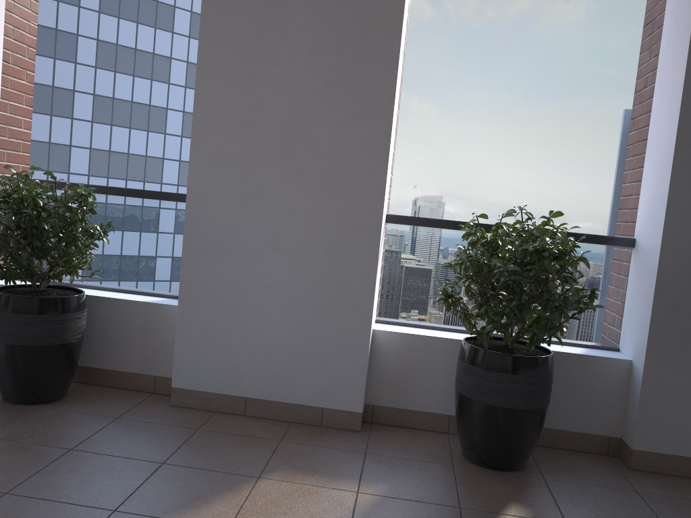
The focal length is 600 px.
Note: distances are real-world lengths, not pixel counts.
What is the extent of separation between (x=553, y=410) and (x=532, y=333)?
0.68m

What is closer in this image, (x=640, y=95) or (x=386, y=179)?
(x=386, y=179)

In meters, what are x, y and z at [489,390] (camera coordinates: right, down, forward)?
(0.63, 0.58, 2.62)

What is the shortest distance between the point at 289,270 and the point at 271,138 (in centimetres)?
66

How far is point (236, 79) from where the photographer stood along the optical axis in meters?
2.96

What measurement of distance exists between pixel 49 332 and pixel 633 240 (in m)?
2.95

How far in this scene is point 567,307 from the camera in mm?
2465

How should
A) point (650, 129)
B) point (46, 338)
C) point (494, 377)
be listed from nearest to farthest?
point (494, 377) → point (46, 338) → point (650, 129)

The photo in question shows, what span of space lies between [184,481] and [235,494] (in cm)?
22

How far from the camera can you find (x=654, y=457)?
2.85 meters

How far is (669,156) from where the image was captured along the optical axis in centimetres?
280

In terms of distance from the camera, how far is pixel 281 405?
3.04 m

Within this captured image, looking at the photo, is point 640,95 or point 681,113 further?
point 640,95

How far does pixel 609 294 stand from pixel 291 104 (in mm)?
1919

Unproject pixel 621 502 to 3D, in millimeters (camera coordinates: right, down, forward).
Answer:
(1157, 1018, 2505)

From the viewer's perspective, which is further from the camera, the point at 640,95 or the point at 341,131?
the point at 640,95

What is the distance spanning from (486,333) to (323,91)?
1387 mm

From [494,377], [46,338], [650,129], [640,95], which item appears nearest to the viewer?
[494,377]

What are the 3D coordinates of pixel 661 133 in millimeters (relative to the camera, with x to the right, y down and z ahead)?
(1541, -613, 2916)

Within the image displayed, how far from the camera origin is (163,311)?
3.24 meters

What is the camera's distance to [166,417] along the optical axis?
9.64 ft

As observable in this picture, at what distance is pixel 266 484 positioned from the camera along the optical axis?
7.69 ft

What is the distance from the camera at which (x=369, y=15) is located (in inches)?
113
